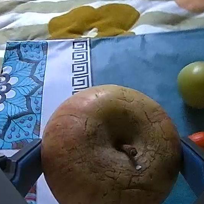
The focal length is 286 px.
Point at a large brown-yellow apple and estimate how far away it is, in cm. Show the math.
Position in the image: (111, 151)
Endpoints: (40, 153), (180, 153)
Size in the image = 180 - 40 = 140 px
Actual size: about 6.2 cm
Distance = focal length * actual size / size in the image = 286 * 6.2 / 140 = 12.7 cm
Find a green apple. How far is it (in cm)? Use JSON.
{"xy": [200, 84], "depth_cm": 29.7}
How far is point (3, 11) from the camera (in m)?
0.864
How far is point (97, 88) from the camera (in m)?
0.132
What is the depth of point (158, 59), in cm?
38.6
